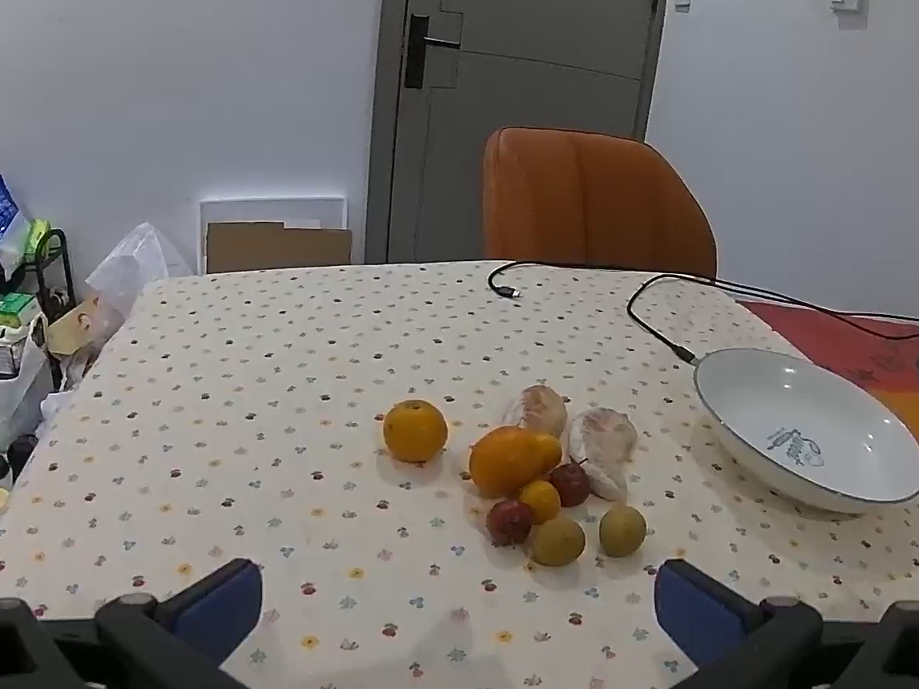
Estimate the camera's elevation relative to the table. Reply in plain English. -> The camera is at 22.8 centimeters.
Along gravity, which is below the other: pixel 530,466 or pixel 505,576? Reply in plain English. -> Pixel 505,576 is lower.
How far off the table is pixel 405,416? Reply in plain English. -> Its height is 2.9 centimeters.
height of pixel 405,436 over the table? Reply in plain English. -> Its height is 2.0 centimeters.
